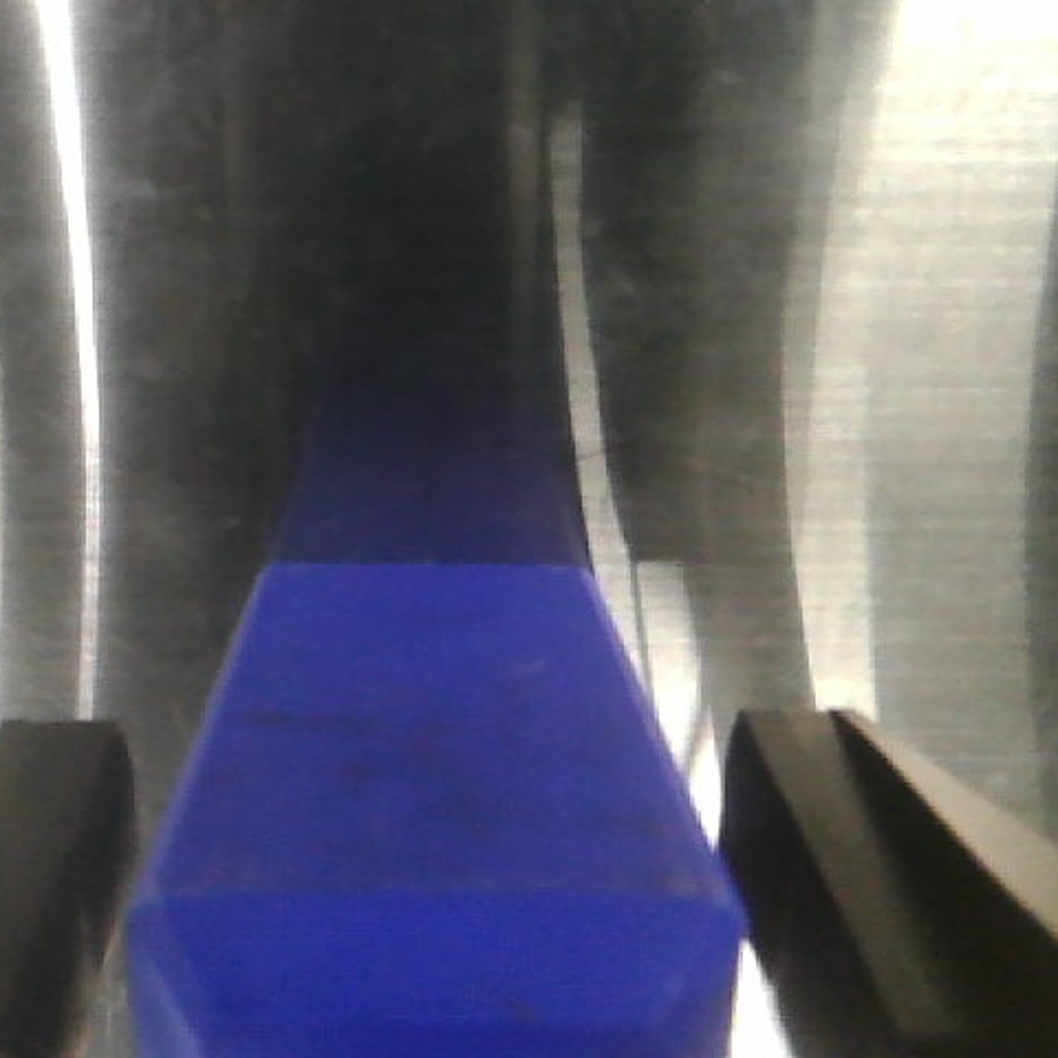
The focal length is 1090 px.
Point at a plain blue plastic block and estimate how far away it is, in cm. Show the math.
Location: (435, 849)
Edge pixels: (170, 811), (693, 811)
Span in pixels = 693 - 170 = 523 px
Physical span ~ 4.1 cm
Depth = focal length * physical span / span in pixels = 1090 * 4.1 / 523 = 8.5 cm
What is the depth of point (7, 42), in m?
0.127
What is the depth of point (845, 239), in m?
0.135
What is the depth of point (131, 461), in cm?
14.1
